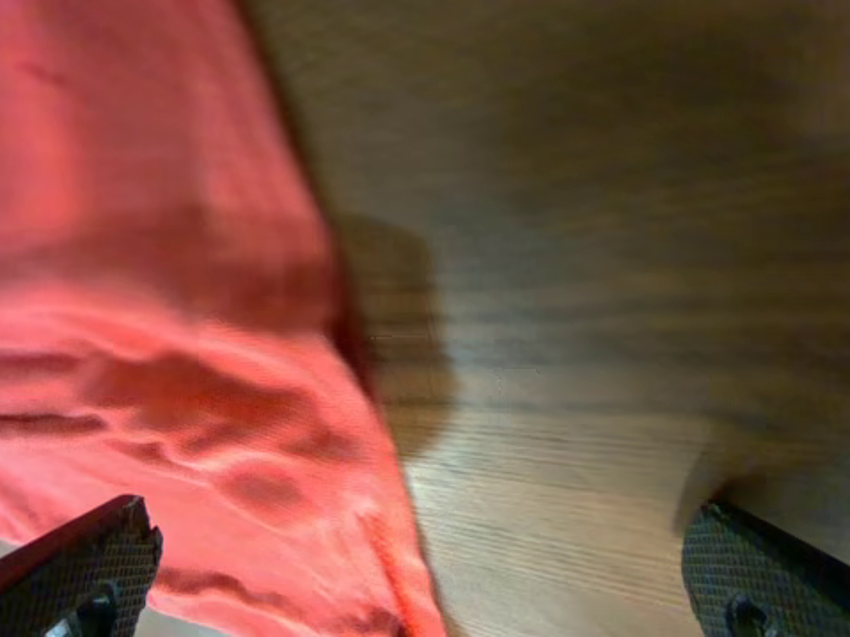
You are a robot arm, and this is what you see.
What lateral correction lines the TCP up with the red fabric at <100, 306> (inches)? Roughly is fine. left 3
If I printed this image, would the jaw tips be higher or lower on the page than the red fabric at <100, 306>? lower
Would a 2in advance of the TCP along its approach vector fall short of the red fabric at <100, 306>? yes
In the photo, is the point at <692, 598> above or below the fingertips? below
